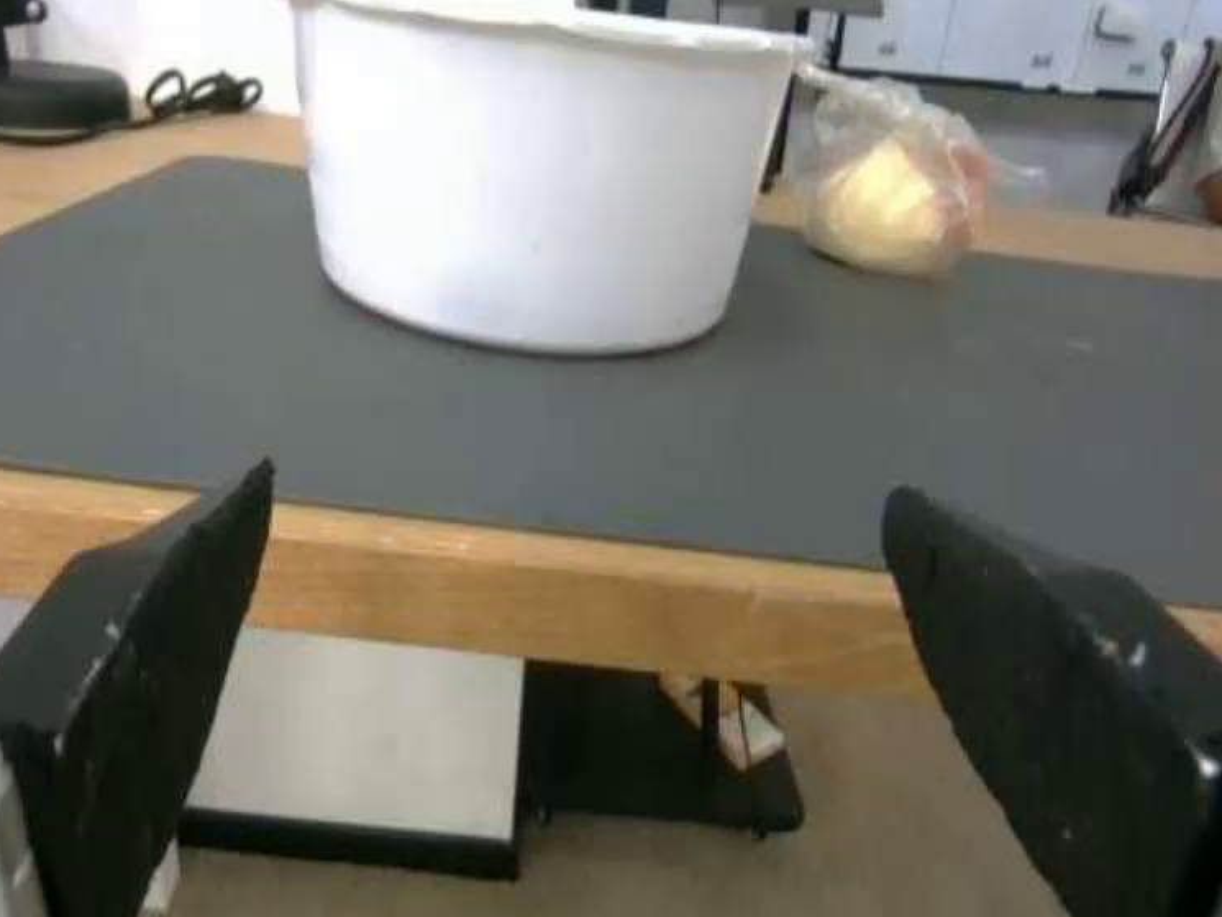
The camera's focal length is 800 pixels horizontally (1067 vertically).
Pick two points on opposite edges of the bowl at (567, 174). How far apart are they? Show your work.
Physical span ~ 18.4 cm
Edges: (302, 117), (750, 214)
Apparent span = sqrt((750 - 302)**2 + (214 - 117)**2) = 458 px
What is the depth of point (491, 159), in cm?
27.7
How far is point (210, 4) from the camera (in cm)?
78.7
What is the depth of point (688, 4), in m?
2.67
